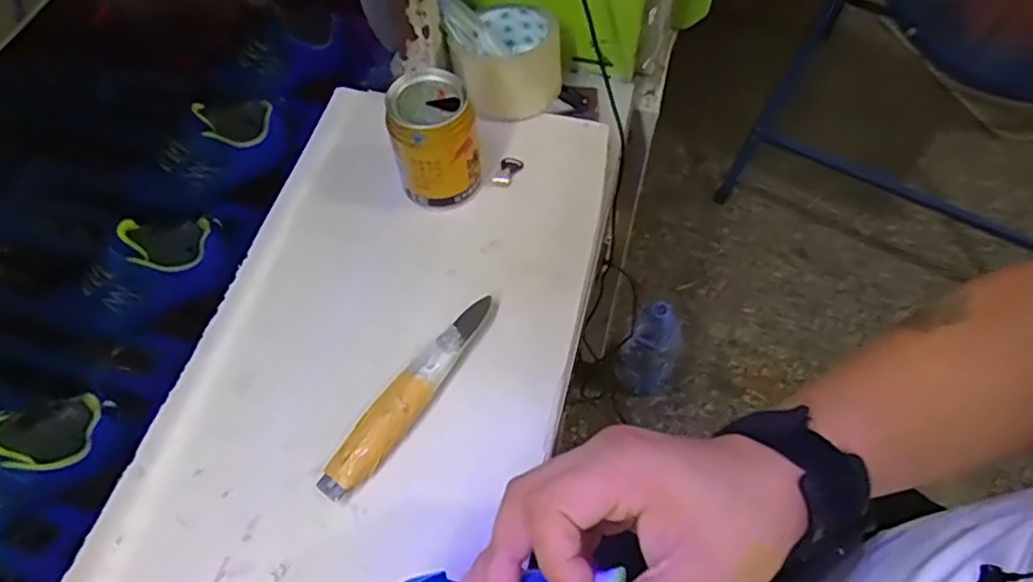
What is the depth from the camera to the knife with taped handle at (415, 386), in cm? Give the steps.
Opposite edges: (487, 295), (328, 498)
Actual size across the view ≈ 17.1 cm
Size in the image = √((487 - 328)² + (498 - 295)²) = 258 px
Focal length ≈ 650 px
Distance = focal length · actual size / size in the image = 650 · 17.1 / 258 = 43.1 cm
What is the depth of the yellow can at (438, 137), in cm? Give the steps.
Opposite edges: (417, 70), (455, 205)
Actual size across the view ≈ 10.7 cm
Size in the image = √((455 - 417)² + (205 - 70)²) = 140 px
Distance = focal length · actual size / size in the image = 650 · 10.7 / 140 = 49.7 cm
